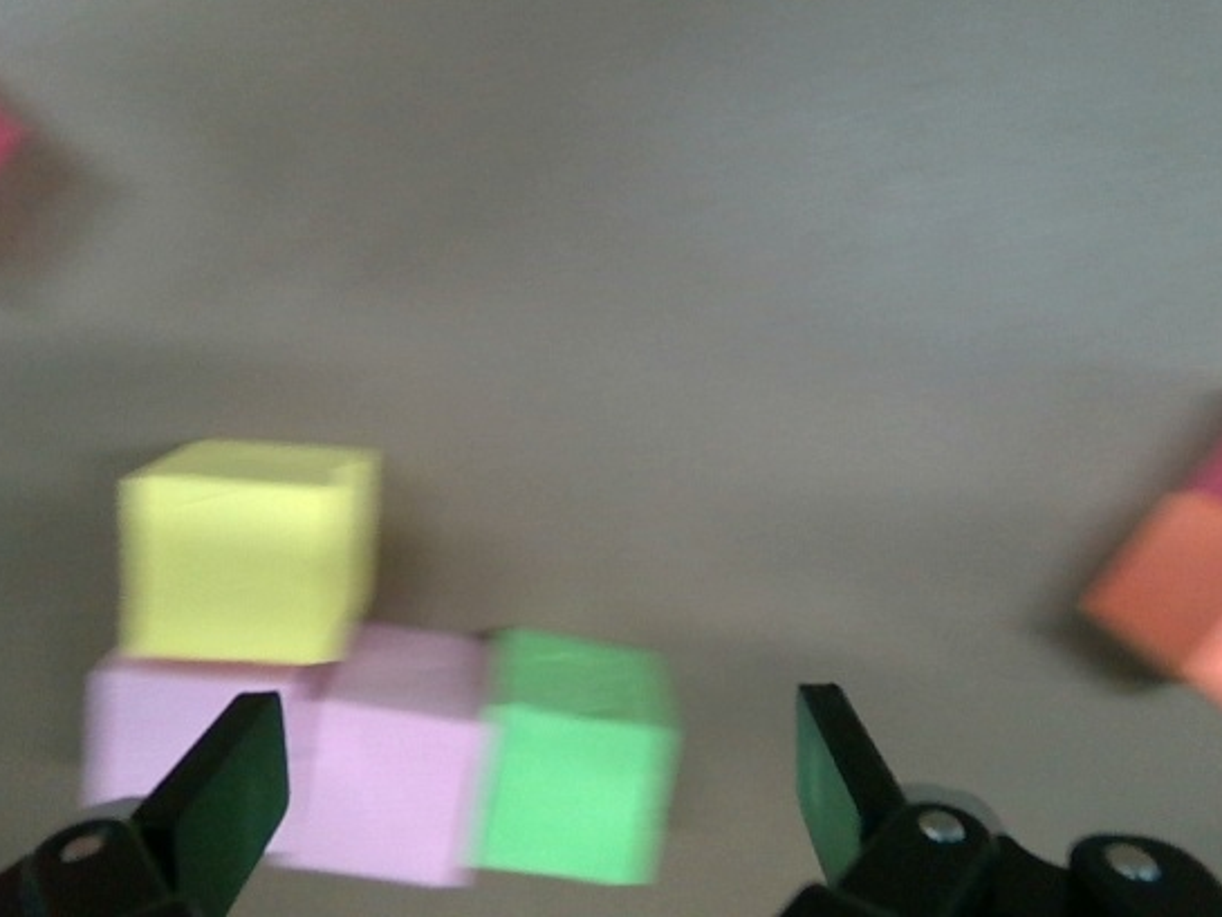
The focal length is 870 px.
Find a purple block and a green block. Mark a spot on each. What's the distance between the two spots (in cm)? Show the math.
Purple block: at (400, 749), depth ≈ 27.9 cm
Green block: at (579, 714), depth ≈ 28.7 cm
Offset in the image plane ≈ 5.8 cm
Depth offset = 28.7 - 27.9 = 0.8 cm
Distance = √(offset in the image plane² + depth offset²) = √(5.8² + 0.8²) = 5.9 cm
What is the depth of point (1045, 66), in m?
0.33
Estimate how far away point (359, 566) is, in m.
0.33
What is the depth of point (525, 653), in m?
0.32
